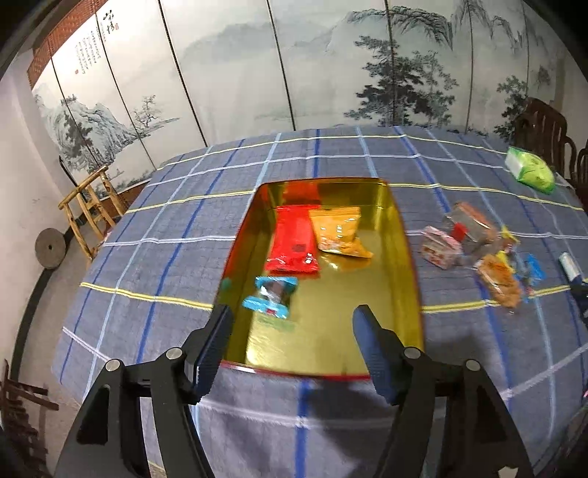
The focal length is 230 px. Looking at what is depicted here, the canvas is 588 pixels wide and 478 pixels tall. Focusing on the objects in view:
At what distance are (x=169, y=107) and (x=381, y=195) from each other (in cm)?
123.2

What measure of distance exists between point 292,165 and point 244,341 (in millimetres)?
334

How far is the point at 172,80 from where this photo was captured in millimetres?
790

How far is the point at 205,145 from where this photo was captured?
110.2 cm

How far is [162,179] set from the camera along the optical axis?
0.523 metres

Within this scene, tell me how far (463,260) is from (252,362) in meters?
0.271

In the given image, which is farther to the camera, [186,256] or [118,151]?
[118,151]

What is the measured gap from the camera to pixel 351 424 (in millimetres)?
144

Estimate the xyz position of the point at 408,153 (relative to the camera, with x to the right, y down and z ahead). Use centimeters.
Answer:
(24.3, -20.4, 40.1)

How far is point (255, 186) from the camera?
39.3 centimetres

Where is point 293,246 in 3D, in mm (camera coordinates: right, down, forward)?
(1, -5, 265)

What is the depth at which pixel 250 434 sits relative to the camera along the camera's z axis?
5.85 inches

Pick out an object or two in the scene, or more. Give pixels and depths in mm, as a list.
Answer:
- orange packet [338,230]: 244 mm
- red packet [294,243]: 267 mm
- gold tin [401,237]: 212 mm
- small blue candy packet [270,296]: 214 mm

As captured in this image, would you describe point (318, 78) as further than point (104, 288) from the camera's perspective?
Yes

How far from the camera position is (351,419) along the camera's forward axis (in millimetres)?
147

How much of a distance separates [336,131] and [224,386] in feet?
1.872

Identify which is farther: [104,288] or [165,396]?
[104,288]

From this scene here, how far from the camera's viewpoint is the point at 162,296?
0.869ft
